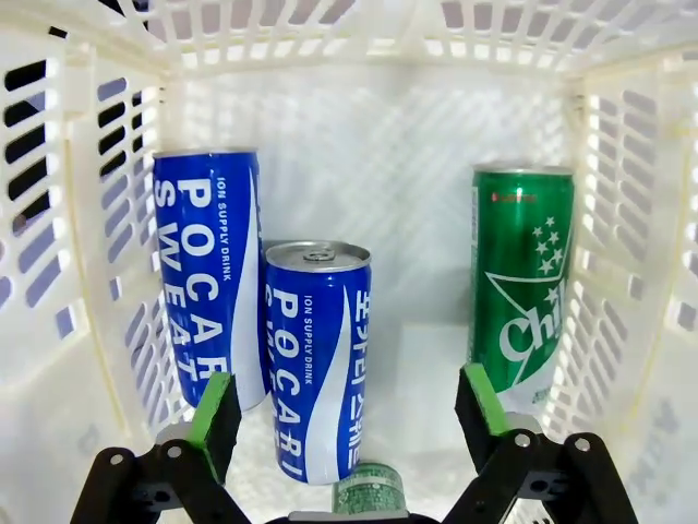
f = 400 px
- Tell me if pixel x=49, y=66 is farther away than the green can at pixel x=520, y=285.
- no
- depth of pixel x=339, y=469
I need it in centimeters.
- approx. 20 cm
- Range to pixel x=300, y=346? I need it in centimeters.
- approx. 17 cm
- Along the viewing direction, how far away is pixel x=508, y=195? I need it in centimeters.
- approx. 16 cm
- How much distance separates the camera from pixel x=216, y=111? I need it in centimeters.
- approx. 19 cm
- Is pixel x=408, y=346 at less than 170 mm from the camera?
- no
